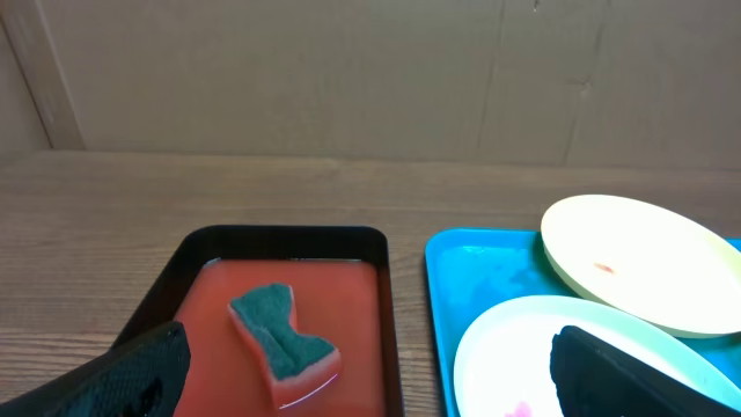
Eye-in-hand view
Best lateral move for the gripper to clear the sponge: right.
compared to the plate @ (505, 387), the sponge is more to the left in this shot.
